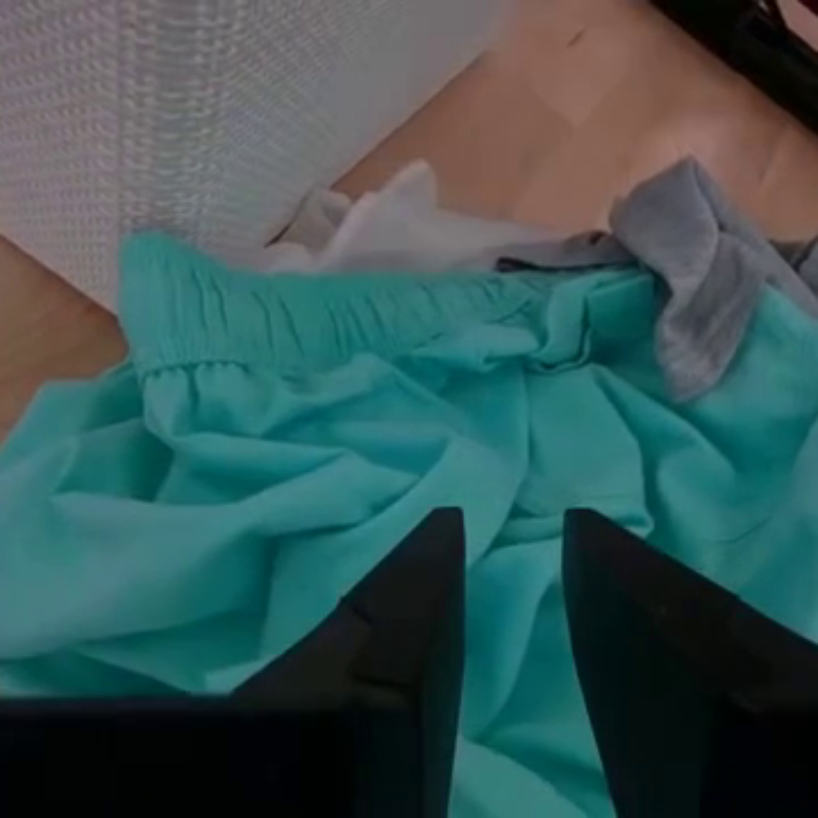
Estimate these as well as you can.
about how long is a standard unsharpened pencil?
a standard new pencil is about 19 cm long, or roughly 7.5 inches.
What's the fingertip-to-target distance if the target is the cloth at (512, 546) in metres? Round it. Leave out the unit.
0.11
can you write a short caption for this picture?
a gripper reaches toward a pile of crumpled clothes on a wooden floor.
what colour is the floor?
the floor is a light wood brown.
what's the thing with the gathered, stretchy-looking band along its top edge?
it looks like a piece of clothing with an elastic waistband, probably shorts or pants.
